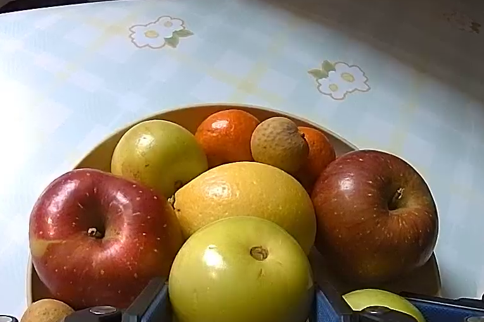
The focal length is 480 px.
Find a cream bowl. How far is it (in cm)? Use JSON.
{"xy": [95, 154], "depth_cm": 23.4}
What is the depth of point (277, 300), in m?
0.130
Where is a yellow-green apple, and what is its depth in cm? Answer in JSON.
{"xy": [241, 287], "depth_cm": 12.9}
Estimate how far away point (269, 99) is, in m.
0.318
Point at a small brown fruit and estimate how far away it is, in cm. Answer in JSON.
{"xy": [279, 142], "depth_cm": 22.2}
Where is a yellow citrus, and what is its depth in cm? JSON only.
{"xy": [248, 195], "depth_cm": 19.7}
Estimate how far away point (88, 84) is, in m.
0.299
